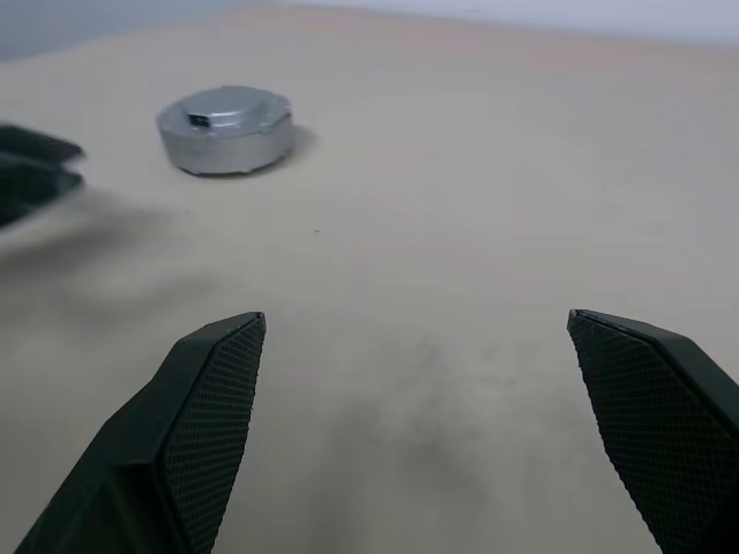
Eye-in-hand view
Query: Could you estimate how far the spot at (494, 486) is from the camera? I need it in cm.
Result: It's roughly 14.3 cm from the lens.
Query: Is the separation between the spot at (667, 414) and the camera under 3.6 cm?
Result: No
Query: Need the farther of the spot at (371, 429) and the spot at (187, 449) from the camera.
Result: The spot at (371, 429), I'd say.
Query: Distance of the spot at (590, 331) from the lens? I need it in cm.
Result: Estimated at 9.4 cm.
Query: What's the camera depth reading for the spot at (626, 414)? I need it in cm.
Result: Maybe 8.1 cm.
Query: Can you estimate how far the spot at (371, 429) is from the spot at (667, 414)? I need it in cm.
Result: 10.6 cm or so.
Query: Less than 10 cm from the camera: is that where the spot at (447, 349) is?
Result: No
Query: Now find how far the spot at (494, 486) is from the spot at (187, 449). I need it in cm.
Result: Roughly 11.2 cm in a straight line.
